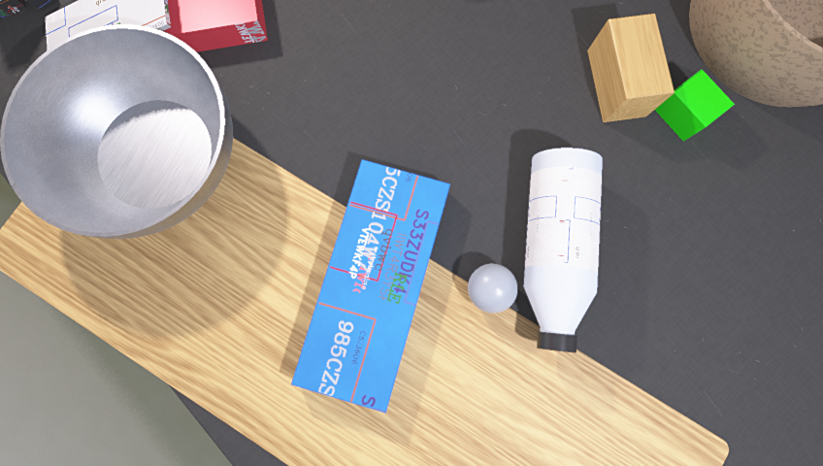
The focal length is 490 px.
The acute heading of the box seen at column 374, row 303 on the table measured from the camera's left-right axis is 74 deg.
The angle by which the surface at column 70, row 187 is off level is 51 deg.
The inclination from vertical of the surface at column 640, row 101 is 1 deg.
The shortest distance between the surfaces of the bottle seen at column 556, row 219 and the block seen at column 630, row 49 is 0.050 meters.
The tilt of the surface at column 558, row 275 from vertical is 71 deg.
